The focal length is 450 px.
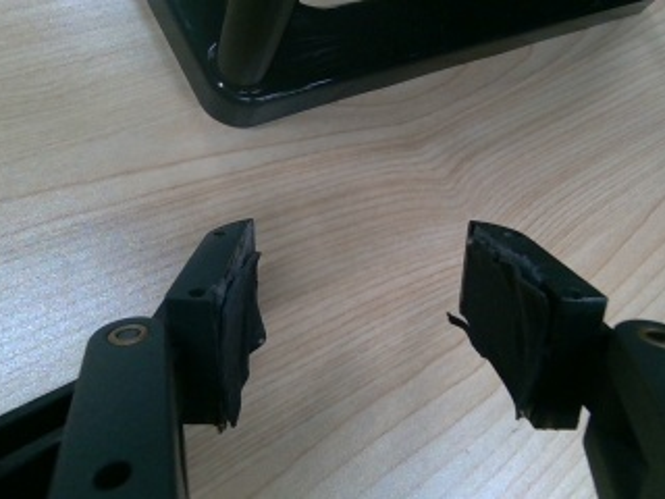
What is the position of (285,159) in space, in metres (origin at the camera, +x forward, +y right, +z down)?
(0.143, -0.015, -0.029)

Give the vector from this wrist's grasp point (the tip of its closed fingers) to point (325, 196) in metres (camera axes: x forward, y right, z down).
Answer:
(0.032, -0.008, -0.019)

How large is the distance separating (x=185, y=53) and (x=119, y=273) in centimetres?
6.8

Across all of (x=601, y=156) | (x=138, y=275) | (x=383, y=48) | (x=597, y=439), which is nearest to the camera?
(x=597, y=439)

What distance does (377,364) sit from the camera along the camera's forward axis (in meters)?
0.133

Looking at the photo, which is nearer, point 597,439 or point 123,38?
point 597,439

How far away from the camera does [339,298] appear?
0.444 ft

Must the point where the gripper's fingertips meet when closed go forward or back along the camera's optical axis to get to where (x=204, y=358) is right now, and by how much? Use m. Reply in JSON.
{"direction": "back", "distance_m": 0.039}

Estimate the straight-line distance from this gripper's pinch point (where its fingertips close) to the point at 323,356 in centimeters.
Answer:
3.4

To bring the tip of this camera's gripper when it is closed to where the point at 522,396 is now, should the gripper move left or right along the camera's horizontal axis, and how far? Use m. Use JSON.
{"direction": "right", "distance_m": 0.026}

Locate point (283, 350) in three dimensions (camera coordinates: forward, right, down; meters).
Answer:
(0.124, -0.014, 0.028)

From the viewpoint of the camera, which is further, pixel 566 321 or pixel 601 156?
pixel 601 156

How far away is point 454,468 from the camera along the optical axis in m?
0.132

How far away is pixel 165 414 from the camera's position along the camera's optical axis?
5.4 centimetres

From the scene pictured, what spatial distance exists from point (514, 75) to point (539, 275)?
154 mm

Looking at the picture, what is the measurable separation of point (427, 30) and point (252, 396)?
144 millimetres

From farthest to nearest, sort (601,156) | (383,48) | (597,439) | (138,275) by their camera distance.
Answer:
(601,156), (383,48), (138,275), (597,439)

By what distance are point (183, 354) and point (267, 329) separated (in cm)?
5.2

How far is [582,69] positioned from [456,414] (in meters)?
0.180

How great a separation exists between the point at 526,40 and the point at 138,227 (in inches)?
7.29

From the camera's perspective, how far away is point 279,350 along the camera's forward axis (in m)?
0.124

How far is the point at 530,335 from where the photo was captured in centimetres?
7.5

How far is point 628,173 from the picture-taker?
0.208 meters

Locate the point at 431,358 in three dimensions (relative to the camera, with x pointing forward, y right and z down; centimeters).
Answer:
(14.1, 3.0, 3.4)

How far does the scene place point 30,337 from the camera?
0.102m

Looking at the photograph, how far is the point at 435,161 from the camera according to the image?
167mm

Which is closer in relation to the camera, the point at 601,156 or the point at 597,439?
the point at 597,439
